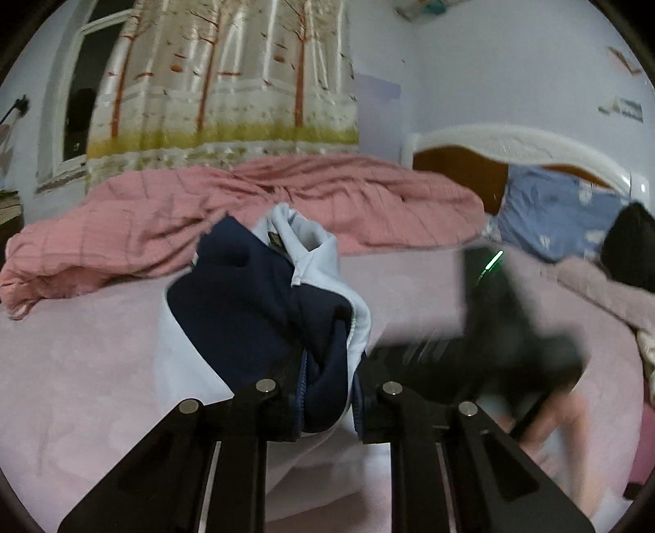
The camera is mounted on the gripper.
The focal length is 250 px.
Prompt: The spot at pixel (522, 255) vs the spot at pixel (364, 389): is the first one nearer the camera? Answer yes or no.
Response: No

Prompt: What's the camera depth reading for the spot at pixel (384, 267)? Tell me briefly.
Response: Looks like 0.567 m.

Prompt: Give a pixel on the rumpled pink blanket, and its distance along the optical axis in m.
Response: (254, 204), 0.637 m

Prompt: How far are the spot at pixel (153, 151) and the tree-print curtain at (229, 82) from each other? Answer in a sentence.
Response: I get 0.444 m.

